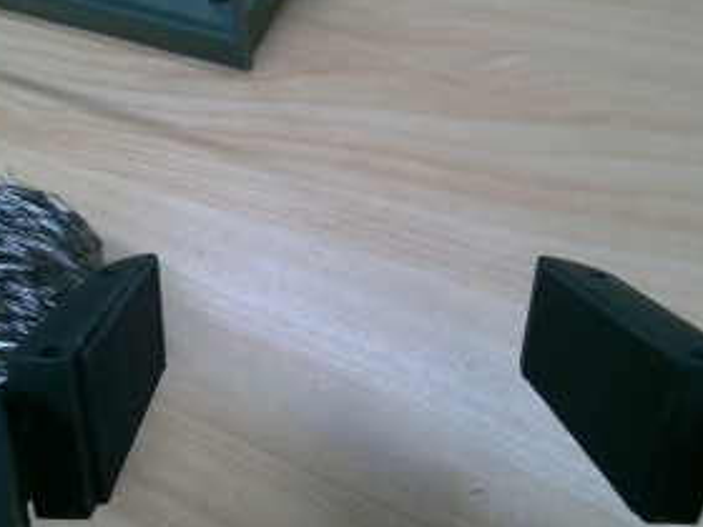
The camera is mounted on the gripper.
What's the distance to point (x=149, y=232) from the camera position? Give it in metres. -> 0.170 m
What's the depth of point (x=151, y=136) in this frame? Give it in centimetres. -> 19.4 cm
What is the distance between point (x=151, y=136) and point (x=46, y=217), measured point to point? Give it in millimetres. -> 80 mm
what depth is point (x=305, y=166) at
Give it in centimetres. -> 18.6 cm
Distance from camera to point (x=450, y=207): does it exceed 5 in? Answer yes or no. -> Yes
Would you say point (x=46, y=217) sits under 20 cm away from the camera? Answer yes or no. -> Yes
